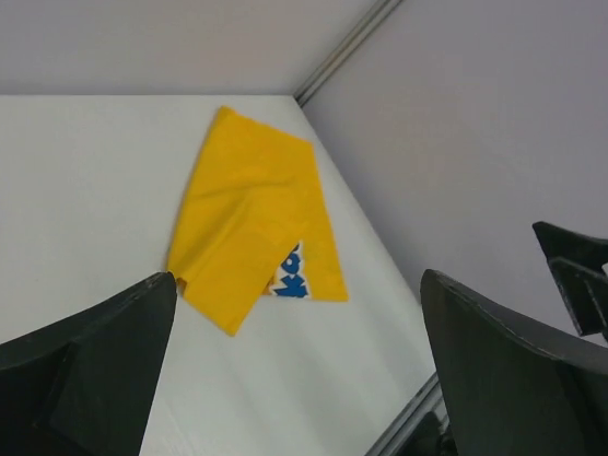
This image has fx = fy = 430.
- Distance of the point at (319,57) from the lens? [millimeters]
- 979 millimetres
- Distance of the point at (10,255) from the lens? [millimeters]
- 486 millimetres
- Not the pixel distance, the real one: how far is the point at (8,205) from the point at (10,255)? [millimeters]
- 68 millimetres
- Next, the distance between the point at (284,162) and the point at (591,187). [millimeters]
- 567 millimetres
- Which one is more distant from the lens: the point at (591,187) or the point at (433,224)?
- The point at (433,224)
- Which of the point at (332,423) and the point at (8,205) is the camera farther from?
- The point at (332,423)
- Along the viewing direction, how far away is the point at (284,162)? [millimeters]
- 896 millimetres
